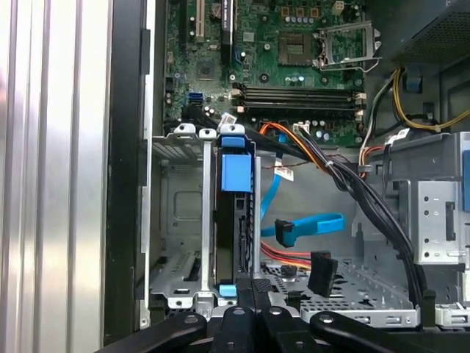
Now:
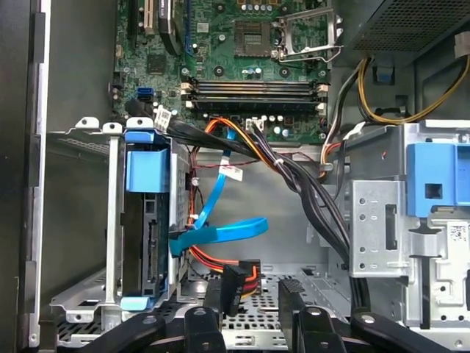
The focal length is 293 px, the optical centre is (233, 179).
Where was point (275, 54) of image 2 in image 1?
[315, 63]
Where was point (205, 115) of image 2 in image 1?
[253, 119]
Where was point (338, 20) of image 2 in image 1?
[377, 34]
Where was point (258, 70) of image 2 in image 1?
[301, 78]
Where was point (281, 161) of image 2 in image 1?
[331, 163]
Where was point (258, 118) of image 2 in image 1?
[304, 122]
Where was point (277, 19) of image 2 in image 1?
[317, 30]
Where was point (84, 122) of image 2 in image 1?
[182, 128]
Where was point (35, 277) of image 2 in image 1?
[144, 268]
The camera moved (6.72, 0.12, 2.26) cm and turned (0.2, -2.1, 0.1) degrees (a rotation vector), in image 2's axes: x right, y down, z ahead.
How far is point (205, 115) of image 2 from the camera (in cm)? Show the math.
In image 1: (253, 119)
Lens distortion: small
Corrected for the turn = (253, 119) rotated by (-0.2, 2.1, -0.1) degrees = (264, 120)
Disparity in x = 264 - 205 = 59 px
Pixels from centre = 264 - 233 = 31 px
Depth = (focal length × move right - pixels from centre × move ahead) / disparity = (293 × 6.72 - 31 × 2.26) / 59 = (1968.96 - 70.06) / 59 = 1898.9 / 59 = 32.2 cm
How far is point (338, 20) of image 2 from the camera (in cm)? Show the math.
In image 1: (377, 34)
Lens distortion: small
Corrected for the turn = (377, 34) rotated by (-0.2, 2.1, -0.1) degrees = (390, 32)
Disparity in x = 390 - 338 = 52 px
Pixels from centre = 390 - 233 = 157 px
Depth = (focal length × move right - pixels from centre × move ahead) / disparity = (293 × 6.72 - 157 × 2.26) / 52 = (1968.96 - 354.82) / 52 = 1614.14 / 52 = 31.0 cm
